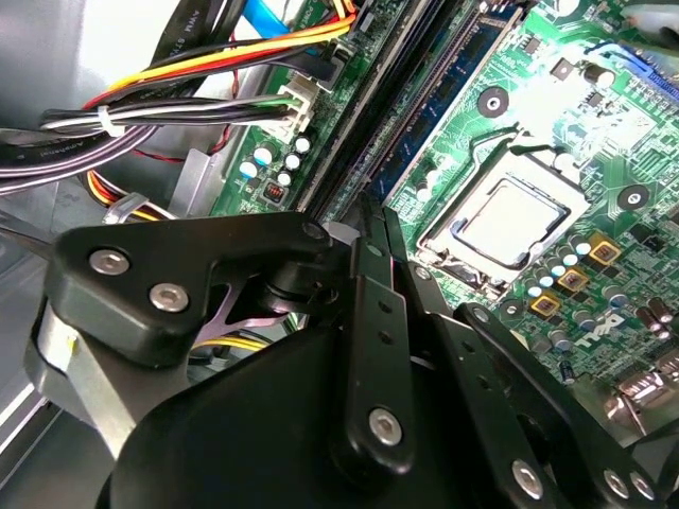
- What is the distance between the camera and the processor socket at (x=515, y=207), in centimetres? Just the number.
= 18.0
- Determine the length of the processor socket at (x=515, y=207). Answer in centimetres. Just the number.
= 7.0
